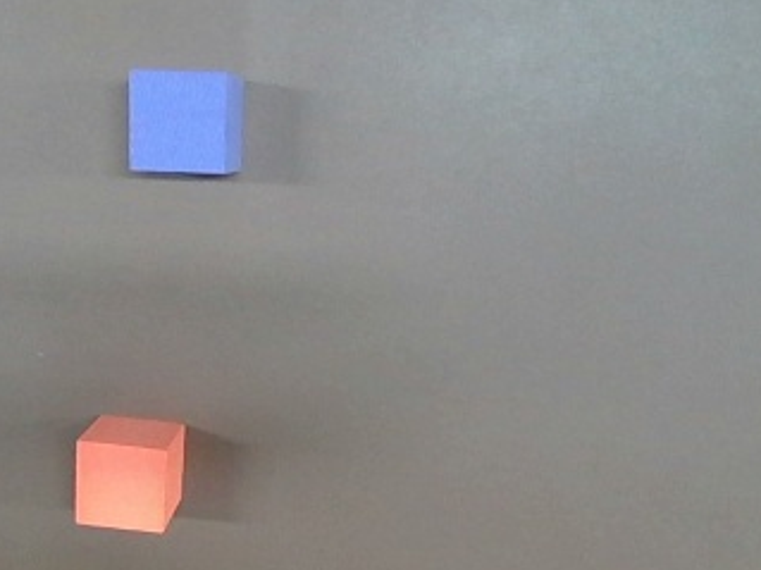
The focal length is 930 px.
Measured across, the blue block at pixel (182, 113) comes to 7 centimeters.
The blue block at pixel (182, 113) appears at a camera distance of 56 centimeters.
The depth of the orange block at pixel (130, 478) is 62 centimeters.
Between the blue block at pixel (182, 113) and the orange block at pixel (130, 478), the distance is 24 centimeters.
